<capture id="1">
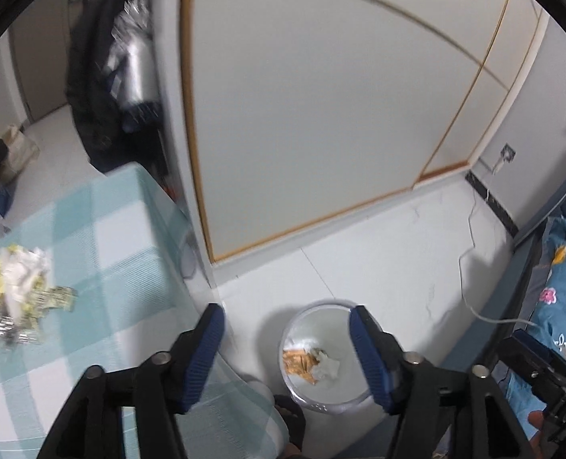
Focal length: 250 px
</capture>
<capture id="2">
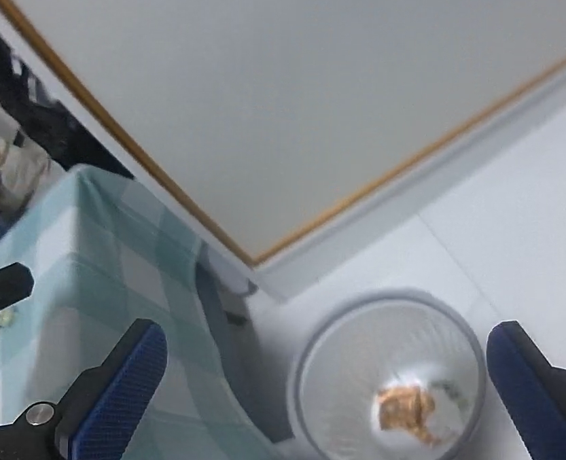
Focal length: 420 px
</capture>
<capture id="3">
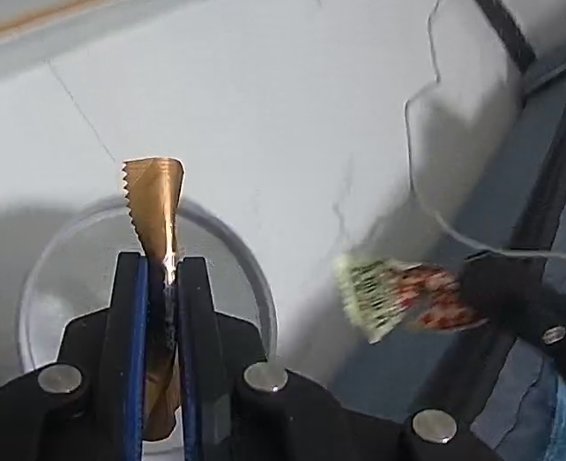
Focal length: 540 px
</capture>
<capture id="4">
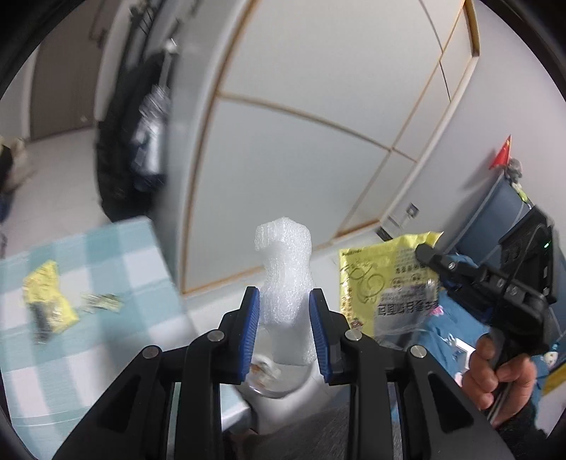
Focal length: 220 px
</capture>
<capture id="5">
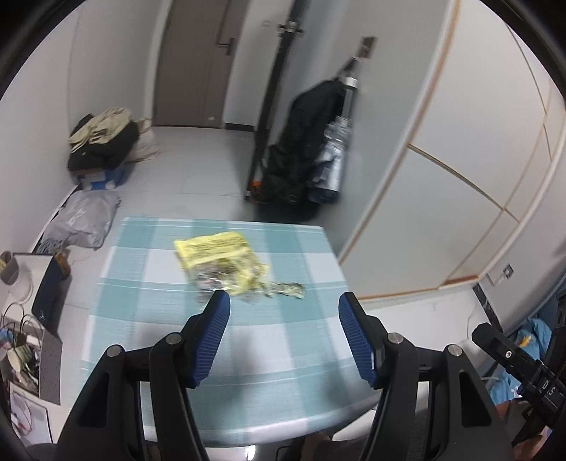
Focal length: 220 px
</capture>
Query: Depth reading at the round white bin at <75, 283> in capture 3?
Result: 0.369 m
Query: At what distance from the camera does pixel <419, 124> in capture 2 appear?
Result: 0.576 m
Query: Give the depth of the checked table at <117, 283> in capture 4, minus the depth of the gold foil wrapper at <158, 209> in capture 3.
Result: 0.145 m
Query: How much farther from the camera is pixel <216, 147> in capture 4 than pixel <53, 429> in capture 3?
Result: 0.265 m
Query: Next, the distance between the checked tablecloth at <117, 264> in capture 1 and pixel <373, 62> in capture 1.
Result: 0.455 m
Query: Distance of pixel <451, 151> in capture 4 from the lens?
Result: 1.070 m
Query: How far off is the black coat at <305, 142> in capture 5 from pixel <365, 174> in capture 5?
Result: 0.171 m
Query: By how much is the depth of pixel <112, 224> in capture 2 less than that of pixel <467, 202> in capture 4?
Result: 0.603 m
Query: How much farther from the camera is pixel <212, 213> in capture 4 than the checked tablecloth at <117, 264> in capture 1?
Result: 0.236 m
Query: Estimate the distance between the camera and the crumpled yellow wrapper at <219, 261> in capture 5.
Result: 0.329 m
